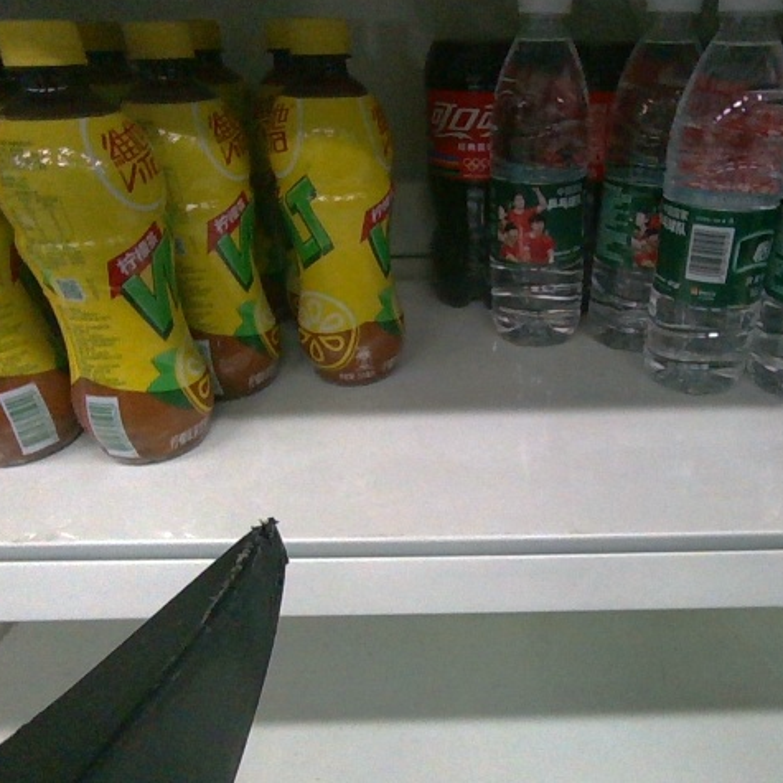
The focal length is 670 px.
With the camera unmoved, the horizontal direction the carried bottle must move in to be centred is left.
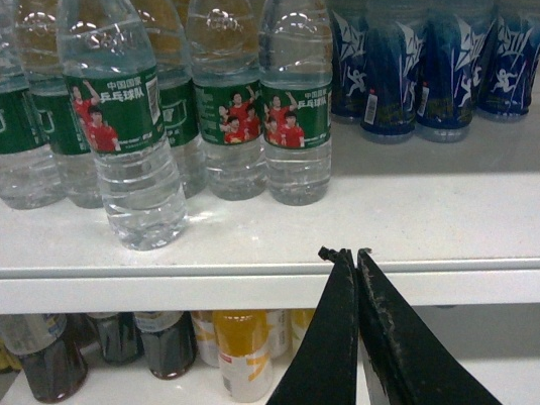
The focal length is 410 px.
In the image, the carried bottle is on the left.
